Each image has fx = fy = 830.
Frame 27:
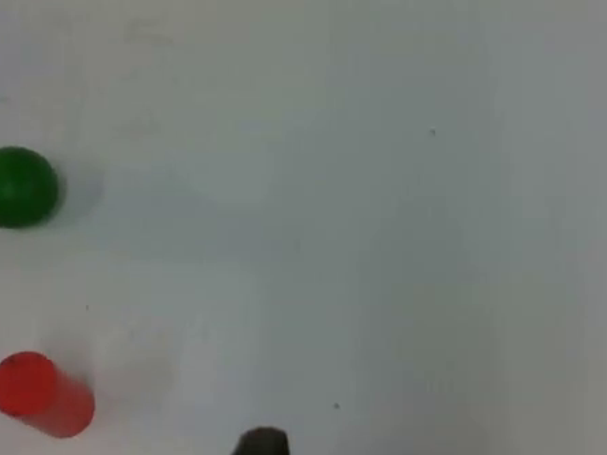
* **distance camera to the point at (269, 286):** 440 mm
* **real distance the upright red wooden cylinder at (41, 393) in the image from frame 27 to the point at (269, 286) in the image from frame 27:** 130 mm
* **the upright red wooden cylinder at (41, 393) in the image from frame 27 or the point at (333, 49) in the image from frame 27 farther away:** the point at (333, 49) in the image from frame 27
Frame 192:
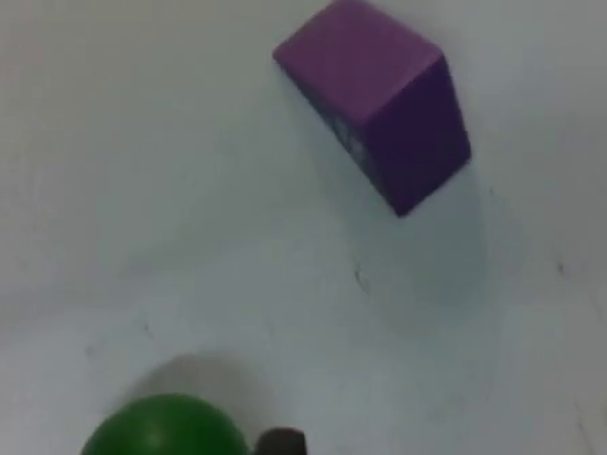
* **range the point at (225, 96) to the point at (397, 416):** 103 mm
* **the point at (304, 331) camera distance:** 234 mm
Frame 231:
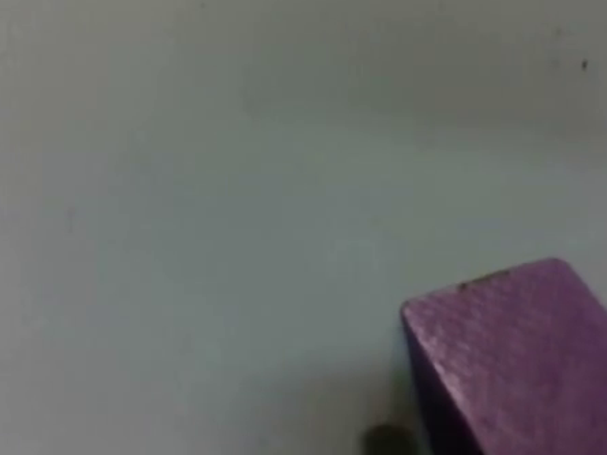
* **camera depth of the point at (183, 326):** 112 mm
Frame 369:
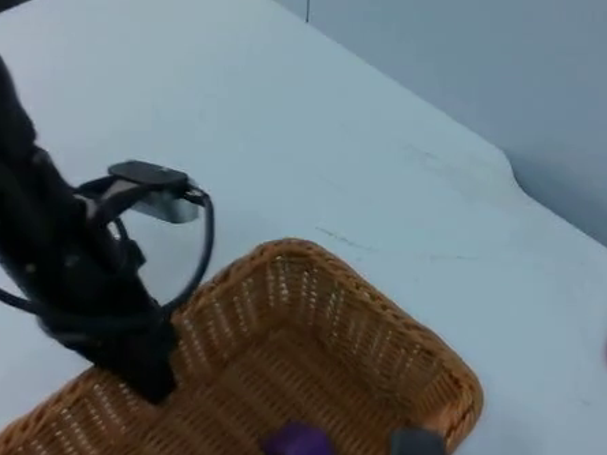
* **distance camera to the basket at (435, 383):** 562 mm
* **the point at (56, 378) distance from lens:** 602 mm
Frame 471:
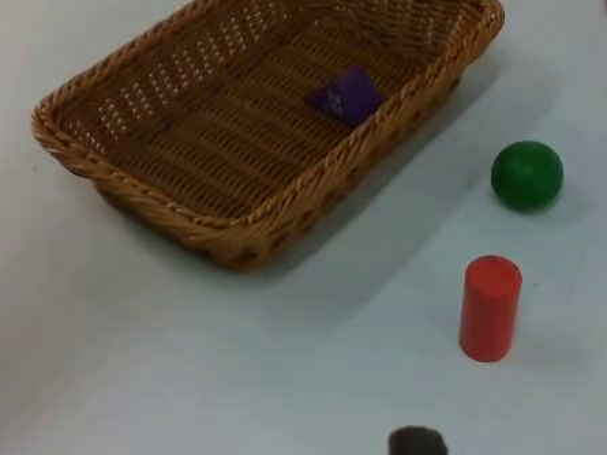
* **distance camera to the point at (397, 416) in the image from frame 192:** 238 mm
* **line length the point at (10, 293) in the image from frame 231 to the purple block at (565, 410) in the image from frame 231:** 71 mm
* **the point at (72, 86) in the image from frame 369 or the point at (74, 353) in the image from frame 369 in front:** the point at (74, 353) in the image from frame 369
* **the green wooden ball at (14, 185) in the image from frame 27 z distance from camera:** 432 mm
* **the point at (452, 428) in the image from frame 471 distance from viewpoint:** 430 mm
